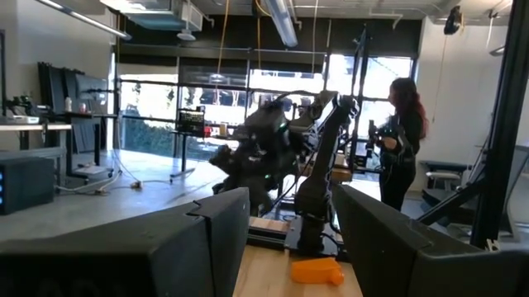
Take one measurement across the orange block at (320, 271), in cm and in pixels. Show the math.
Actual size ~ 10.3 cm
Edges: (291, 271), (341, 271)
Size in the image = 341 - 291 = 50 px
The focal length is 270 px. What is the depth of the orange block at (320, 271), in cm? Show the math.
Depth = focal length * actual size / size in the image = 270 * 10.3 / 50 = 55.6 cm
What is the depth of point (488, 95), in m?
4.162
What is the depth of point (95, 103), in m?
4.103
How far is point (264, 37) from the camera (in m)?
4.380
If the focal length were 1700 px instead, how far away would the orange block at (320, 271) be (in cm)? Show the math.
Depth = focal length * actual size / size in the image = 1700 * 10.3 / 50 = 350.2 cm
